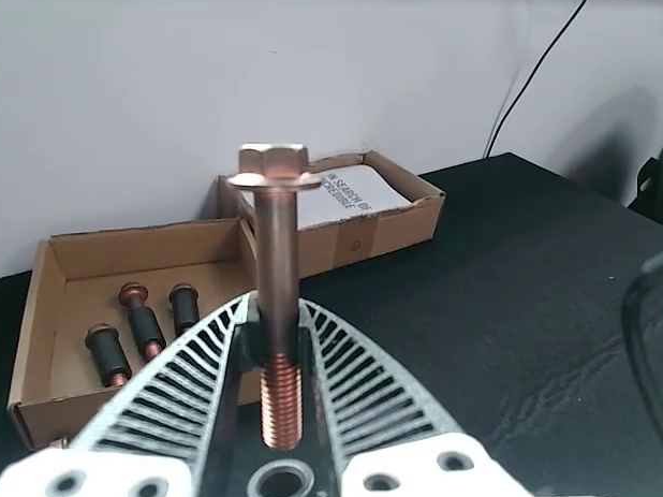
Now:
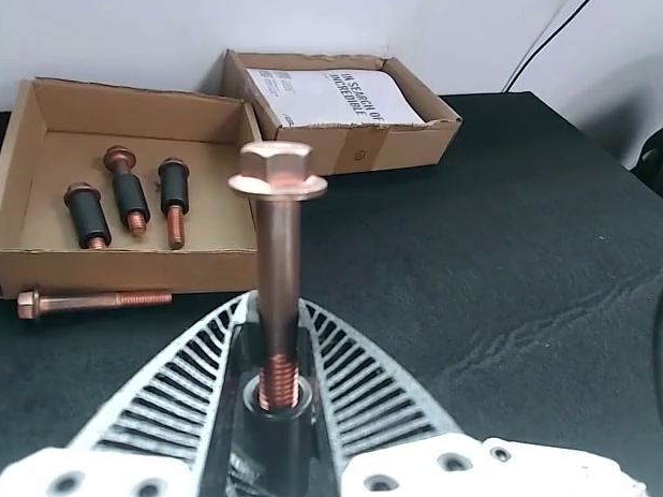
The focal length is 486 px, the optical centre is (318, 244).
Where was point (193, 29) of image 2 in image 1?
[185, 166]
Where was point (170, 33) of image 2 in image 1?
[165, 174]
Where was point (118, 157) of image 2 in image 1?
[131, 292]
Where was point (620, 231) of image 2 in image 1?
[629, 268]
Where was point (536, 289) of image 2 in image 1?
[556, 343]
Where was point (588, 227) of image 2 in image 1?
[595, 270]
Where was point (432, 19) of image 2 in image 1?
[400, 112]
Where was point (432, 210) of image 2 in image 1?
[436, 284]
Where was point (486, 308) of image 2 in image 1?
[509, 372]
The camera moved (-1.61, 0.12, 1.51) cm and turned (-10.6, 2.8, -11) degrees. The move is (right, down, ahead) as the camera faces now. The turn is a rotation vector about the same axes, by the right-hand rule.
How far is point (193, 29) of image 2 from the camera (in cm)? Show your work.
Match in image 1: (185, 166)
Lens distortion: small
Corrected for the turn = (185, 166) rotated by (10.6, -2.8, 11) degrees = (179, 40)
Disparity in x = 179 - 193 = -14 px
Pixels from centre = 179 - 318 = -139 px
Depth = (focal length * move right - pixels from centre * move ahead) / disparity = (486 * (-1.61) - (-139) * 1.51) / (-14) = (-782.46 - (-209.89)) / (-14) = -572.57 / (-14) = 40.9 cm
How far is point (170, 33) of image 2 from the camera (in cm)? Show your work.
Match in image 1: (165, 174)
Lens distortion: small
Corrected for the turn = (165, 174) rotated by (10.6, -2.8, 11) degrees = (156, 44)
Disparity in x = 156 - 170 = -14 px
Pixels from centre = 156 - 318 = -162 px
Depth = (focal length * move right - pixels from centre * move ahead) / disparity = (486 * (-1.61) - (-162) * 1.51) / (-14) = (-782.46 - (-244.62)) / (-14) = -537.84 / (-14) = 38.4 cm
